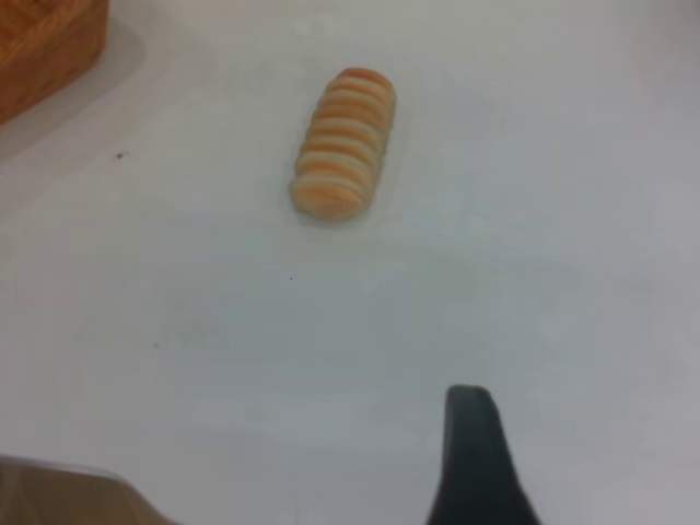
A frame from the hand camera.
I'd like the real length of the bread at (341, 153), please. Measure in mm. 127mm.
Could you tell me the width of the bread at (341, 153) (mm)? 61mm.
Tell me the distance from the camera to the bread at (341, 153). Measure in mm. 498mm.
